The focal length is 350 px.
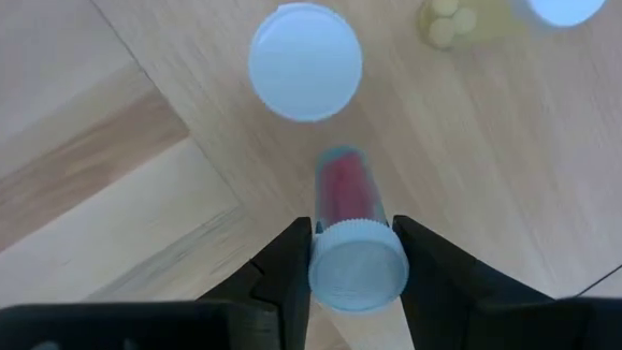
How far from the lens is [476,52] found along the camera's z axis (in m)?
0.148

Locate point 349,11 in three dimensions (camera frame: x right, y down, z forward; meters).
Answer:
(0.015, -0.065, 0.137)

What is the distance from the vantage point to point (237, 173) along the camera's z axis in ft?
0.473

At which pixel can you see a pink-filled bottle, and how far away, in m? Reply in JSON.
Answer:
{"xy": [349, 234], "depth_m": 0.083}

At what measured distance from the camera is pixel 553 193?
16.9 centimetres

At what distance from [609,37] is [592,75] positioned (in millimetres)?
18

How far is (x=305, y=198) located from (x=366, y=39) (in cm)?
7.1

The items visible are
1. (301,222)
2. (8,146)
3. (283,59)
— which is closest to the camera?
(283,59)

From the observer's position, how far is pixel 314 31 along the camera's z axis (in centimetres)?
7.6

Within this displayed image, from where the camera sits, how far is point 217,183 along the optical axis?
188mm

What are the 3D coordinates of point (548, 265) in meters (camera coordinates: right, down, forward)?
(0.125, 0.048, 0.179)

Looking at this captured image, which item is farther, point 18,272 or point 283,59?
point 18,272

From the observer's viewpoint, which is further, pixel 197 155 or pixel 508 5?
pixel 197 155

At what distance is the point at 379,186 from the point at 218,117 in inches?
2.94

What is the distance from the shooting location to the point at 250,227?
0.196 metres

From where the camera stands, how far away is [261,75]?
0.252 feet

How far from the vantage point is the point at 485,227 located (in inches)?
6.59

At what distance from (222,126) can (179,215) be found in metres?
0.074
